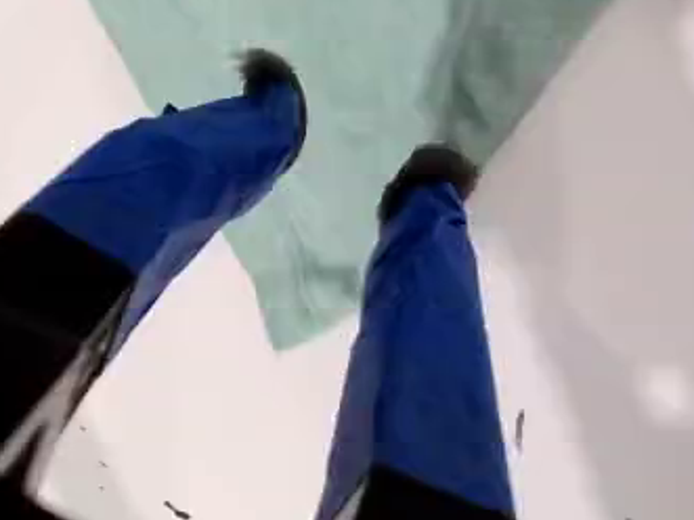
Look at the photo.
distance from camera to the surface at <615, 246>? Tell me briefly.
Estimated at 253 millimeters.
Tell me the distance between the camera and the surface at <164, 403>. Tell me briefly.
About 349 millimeters.
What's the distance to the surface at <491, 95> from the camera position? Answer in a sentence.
Its depth is about 260 millimeters.
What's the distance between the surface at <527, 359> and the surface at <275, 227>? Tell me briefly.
Around 86 millimeters.
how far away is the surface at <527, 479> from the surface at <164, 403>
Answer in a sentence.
My estimate is 131 millimeters.
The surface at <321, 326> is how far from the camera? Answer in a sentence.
The depth is 308 millimeters.
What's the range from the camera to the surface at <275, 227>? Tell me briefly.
Estimated at 309 millimeters.
